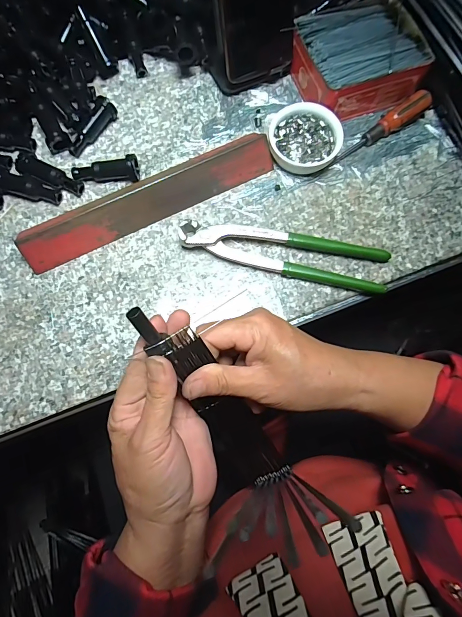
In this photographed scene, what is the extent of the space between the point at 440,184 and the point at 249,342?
0.293 metres

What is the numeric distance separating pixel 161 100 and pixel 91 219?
0.171m

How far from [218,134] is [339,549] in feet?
1.267

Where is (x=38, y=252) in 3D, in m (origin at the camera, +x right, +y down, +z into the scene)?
(-0.181, -0.053, 0.328)

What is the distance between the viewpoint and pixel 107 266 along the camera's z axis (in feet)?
1.125

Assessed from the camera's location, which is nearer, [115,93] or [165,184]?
[165,184]

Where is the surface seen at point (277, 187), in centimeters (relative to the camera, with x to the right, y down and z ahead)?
(4.7, -12.5, 36.9)

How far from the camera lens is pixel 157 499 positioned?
0.715 feet

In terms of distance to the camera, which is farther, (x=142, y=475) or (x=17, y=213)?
(x=17, y=213)

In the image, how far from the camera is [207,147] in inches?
15.03

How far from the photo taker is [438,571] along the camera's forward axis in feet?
0.656

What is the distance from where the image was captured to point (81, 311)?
1.086 feet

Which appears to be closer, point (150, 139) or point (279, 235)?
point (279, 235)

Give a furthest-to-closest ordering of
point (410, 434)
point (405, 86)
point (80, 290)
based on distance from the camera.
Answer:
point (405, 86)
point (80, 290)
point (410, 434)

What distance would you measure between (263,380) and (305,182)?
0.229 metres

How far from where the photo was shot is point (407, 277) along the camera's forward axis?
362 mm

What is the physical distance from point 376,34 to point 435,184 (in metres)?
0.172

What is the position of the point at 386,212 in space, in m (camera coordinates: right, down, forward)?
(0.159, -0.099, 0.371)

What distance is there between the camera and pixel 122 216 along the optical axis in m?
0.340

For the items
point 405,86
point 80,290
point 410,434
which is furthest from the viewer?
point 405,86

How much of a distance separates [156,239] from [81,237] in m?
0.071

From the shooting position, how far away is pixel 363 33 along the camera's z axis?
1.246ft

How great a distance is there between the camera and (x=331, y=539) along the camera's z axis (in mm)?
250
